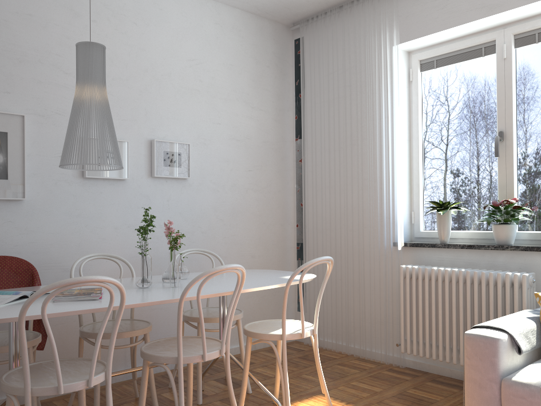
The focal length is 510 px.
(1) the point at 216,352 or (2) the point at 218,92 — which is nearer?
(1) the point at 216,352

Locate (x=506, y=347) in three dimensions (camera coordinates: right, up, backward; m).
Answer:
(1.04, -0.63, -2.23)

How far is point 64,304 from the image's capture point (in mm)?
2083

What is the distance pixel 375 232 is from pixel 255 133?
1.35 meters

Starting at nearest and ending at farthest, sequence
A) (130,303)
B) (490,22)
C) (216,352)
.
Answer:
1. (130,303)
2. (216,352)
3. (490,22)

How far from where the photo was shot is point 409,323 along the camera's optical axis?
11.7ft

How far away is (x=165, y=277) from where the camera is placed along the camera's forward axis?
2.79 meters

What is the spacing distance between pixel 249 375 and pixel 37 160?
6.14 ft

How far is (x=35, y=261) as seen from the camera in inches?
125

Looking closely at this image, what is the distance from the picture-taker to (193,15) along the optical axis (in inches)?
159

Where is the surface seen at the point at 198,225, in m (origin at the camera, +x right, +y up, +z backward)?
(-0.57, -0.17, -4.01)

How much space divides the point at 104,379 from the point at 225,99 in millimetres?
2744

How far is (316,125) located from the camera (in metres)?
4.42

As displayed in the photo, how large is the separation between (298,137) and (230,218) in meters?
1.06

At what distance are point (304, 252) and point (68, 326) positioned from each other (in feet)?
6.75

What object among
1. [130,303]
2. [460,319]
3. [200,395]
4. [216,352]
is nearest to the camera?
[130,303]

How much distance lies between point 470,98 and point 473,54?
32cm

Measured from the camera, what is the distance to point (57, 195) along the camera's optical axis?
328 cm

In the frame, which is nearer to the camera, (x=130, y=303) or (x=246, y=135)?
(x=130, y=303)

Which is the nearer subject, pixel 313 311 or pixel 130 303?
pixel 130 303

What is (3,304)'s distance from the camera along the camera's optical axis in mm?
2078

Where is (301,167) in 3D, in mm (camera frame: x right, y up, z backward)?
(284, 322, -4671)

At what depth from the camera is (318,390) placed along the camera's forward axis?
3.28 m
